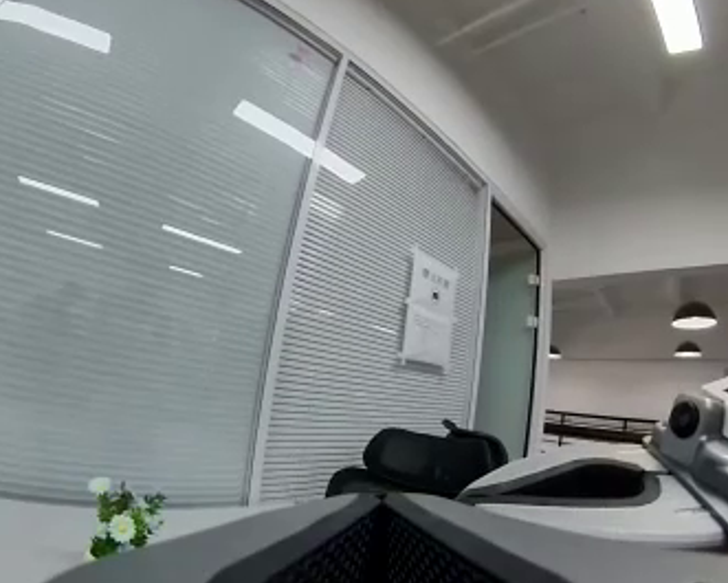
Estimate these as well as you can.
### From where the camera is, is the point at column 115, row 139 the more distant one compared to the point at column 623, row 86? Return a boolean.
false

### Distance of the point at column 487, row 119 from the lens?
2.03 m

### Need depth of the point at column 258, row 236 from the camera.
0.98 m

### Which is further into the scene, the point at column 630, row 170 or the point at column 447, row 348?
the point at column 630, row 170

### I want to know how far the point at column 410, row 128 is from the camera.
1.51 m

